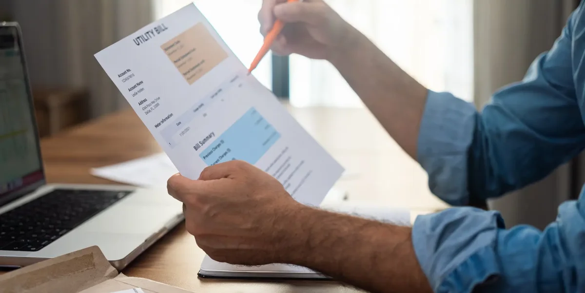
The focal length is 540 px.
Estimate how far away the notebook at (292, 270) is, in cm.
57.0
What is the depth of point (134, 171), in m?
1.015
